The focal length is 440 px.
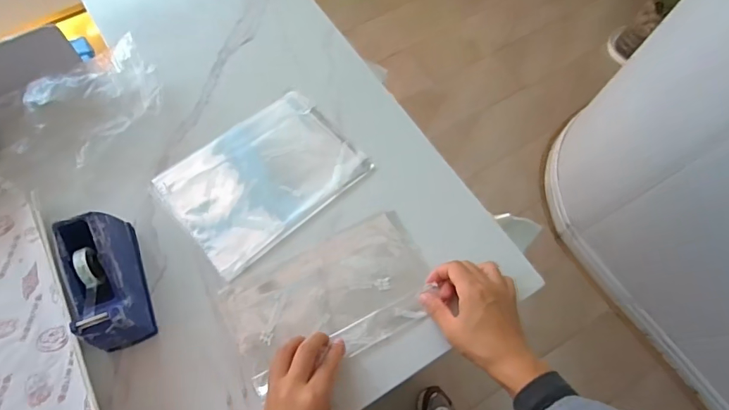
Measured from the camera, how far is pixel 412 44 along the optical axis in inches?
76.12

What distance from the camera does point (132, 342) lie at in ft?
1.460

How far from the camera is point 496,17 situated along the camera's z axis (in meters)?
1.935

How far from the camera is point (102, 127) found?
0.540 m

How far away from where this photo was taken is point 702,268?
4.077ft

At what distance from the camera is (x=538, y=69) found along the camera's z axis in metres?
1.825

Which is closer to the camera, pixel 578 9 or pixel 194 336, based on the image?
pixel 194 336

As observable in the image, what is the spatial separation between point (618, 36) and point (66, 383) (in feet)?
7.007

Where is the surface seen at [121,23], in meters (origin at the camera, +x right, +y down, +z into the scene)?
(-0.355, -0.262, 0.626)

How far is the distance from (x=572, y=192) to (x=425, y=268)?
1165 millimetres

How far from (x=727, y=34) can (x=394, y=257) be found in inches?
39.09

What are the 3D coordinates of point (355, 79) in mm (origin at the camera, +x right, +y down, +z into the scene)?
(-16, -173, 622)

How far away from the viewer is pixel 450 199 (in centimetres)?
55.7

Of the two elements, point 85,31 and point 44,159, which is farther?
point 85,31

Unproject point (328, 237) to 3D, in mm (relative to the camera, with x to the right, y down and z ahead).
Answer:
(-45, 39, 519)

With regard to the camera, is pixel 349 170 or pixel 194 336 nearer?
pixel 194 336

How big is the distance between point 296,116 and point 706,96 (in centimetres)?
104.4

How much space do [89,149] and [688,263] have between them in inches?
56.97

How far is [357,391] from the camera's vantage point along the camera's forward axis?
462 millimetres

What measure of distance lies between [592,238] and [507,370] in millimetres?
1215

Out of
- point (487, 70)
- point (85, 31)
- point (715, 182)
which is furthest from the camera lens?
point (487, 70)

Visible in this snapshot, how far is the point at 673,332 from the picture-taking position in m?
1.348

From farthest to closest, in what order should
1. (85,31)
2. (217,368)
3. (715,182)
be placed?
(715,182), (85,31), (217,368)
